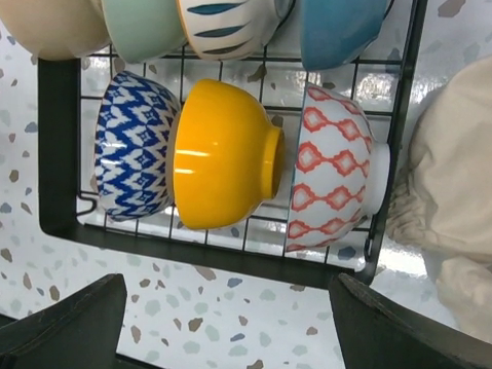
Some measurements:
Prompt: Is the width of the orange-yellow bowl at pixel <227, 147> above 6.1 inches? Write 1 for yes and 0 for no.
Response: 0

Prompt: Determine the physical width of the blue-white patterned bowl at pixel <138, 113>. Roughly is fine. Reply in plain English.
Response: Close to 2 inches.

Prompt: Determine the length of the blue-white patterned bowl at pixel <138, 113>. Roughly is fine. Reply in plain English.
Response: I'd say 4 inches.

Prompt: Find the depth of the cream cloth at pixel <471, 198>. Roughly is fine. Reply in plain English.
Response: 10 inches or so.

